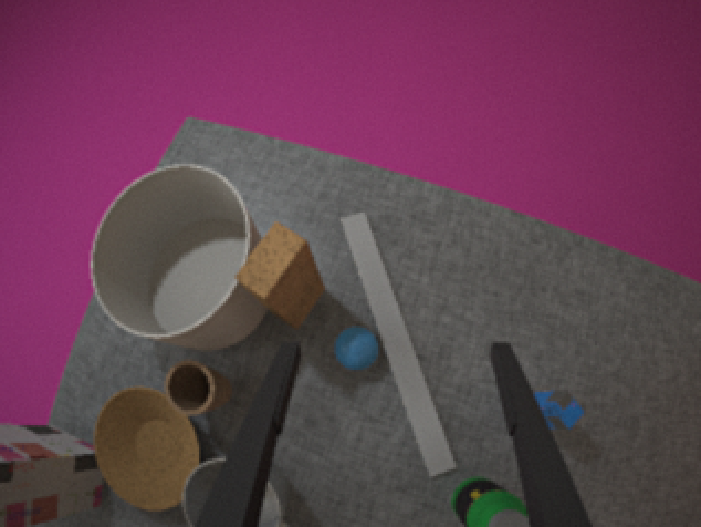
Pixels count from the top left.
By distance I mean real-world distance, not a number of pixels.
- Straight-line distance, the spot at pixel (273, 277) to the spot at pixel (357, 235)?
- Around 16 centimetres.
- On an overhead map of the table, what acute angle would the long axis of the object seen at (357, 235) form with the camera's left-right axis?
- Around 73°.
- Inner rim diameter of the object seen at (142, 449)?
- Around 12 centimetres.
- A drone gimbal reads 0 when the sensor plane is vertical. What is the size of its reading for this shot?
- Around 71°.
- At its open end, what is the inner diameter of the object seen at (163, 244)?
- Around 15 centimetres.
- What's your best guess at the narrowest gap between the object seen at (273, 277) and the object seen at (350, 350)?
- Around 4 centimetres.
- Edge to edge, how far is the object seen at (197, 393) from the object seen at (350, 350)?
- Around 11 centimetres.
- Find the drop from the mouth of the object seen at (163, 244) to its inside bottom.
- Around 10 centimetres.
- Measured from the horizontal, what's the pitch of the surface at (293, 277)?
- Around 89°.
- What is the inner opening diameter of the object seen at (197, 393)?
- Around 4 centimetres.
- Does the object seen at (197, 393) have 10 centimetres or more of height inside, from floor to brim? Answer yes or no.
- No.
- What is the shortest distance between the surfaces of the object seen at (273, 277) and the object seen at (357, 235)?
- Around 4 centimetres.
